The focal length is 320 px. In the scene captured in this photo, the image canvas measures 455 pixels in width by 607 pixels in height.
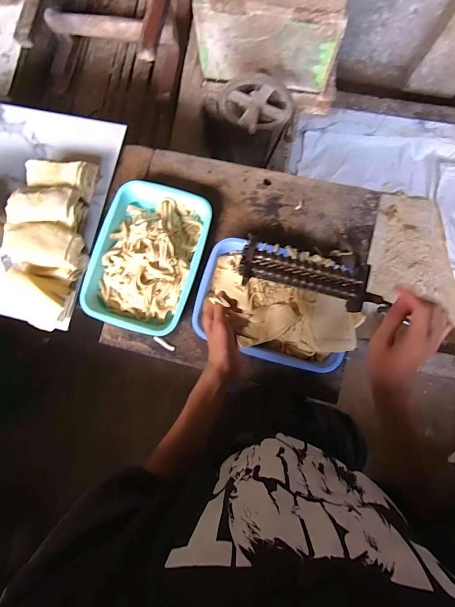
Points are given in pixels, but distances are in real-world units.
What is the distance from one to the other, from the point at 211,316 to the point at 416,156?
1.601 m

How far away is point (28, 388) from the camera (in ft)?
5.442

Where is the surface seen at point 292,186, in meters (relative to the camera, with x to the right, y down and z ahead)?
(0.148, -0.266, 0.737)

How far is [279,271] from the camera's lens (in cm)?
46.6

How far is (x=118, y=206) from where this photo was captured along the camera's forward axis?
2.356ft

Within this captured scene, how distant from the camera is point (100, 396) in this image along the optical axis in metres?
1.462

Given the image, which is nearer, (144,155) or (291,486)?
(291,486)

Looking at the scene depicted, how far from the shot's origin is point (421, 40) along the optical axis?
149.6 centimetres

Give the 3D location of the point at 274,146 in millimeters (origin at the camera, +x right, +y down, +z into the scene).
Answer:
(160, -529, 1093)

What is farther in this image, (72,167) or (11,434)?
(11,434)

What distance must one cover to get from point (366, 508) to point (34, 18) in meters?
1.512

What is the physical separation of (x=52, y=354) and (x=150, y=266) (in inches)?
52.09

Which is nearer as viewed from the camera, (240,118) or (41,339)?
(240,118)

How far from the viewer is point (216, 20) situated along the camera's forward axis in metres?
0.788

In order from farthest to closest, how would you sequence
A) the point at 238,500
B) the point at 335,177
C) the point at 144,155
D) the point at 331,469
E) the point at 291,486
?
1. the point at 335,177
2. the point at 144,155
3. the point at 331,469
4. the point at 291,486
5. the point at 238,500

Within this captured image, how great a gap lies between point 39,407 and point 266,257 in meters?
1.746

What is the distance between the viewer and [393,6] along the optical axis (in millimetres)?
1397

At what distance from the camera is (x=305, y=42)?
80.1 cm

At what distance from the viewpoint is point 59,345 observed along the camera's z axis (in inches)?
66.84

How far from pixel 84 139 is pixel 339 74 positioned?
1.571 m

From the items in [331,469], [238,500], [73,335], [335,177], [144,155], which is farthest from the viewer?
[73,335]

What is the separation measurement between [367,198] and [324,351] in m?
0.355

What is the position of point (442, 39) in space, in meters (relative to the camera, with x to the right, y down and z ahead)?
(0.895, -1.102, 1.351)
